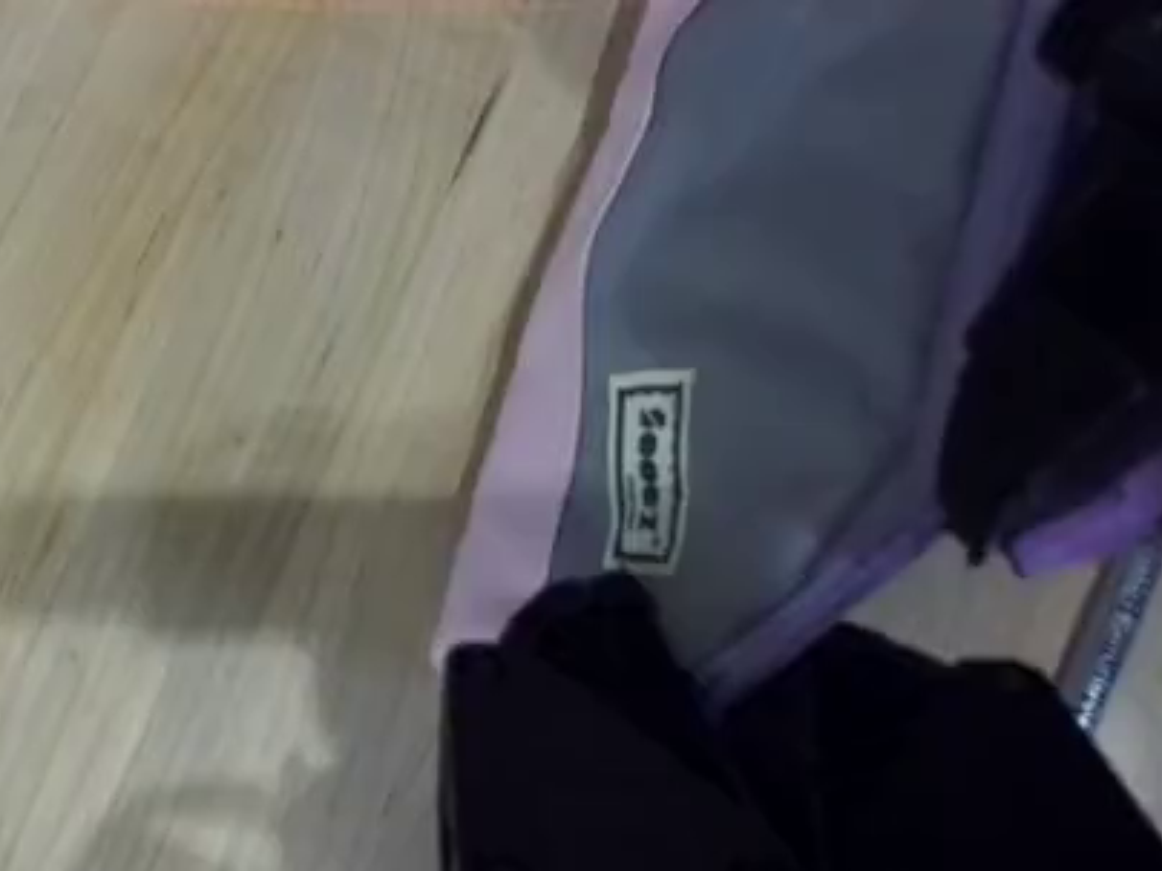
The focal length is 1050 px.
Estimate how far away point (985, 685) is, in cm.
15.6
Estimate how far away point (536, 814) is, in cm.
13.3
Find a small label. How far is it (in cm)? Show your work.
Location: (651, 392)
Endpoints: (645, 573), (652, 372)
Apparent size = sqrt((652 - 645)^2 + (573 - 372)^2) = 201 px
True size ≈ 3.6 cm
Distance = focal length * true size / apparent size = 1050 * 3.6 / 201 = 18.8 cm
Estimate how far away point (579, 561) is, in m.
0.192
